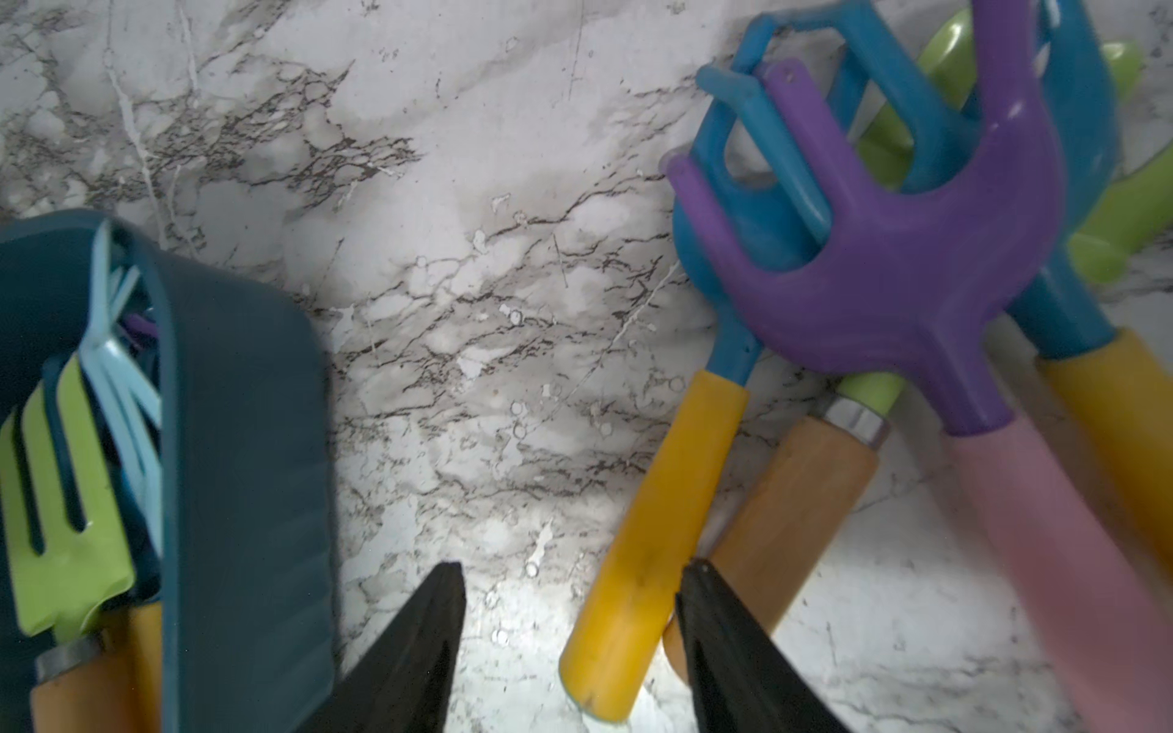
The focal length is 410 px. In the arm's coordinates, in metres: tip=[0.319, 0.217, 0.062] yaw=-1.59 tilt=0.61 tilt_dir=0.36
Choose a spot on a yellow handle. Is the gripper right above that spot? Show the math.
Yellow handle: pixel (625, 614)
Where the gripper would land: (611, 521)
Offset right in the image ~ 0.007 m
Offset up in the image ~ -0.021 m
Image right, in the arm's axes = (cos(yaw), sin(yaw)) = (cos(-1.59), sin(-1.59)) = (-0.019, -1.000)
Image up, in the arm's axes = (-sin(yaw), cos(yaw)) = (1.000, -0.019)
Move = offset right * image right + offset up * image up = 0.007 * (-0.019, -1.000) + (-0.021) * (1.000, -0.019) = (-0.021, -0.007) m
Goal = tip + move = (0.319, 0.217) + (-0.021, -0.007) = (0.298, 0.210) m
Length of the move = sqrt((-0.021)**2 + (-0.007)**2) = 0.022 m
Lined up (within 0.02 m)? 0.022 >= 0.02, so no
